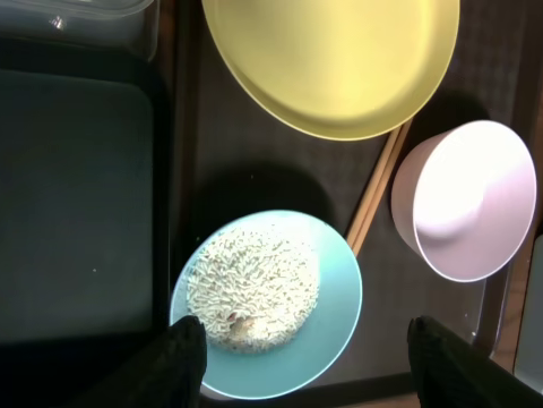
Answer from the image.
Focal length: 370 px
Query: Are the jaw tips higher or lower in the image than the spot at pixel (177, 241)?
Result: lower
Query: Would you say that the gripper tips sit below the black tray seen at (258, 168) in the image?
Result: yes
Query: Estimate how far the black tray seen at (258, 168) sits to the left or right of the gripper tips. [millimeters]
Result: left: 32
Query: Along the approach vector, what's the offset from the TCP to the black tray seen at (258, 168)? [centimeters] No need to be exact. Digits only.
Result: 17
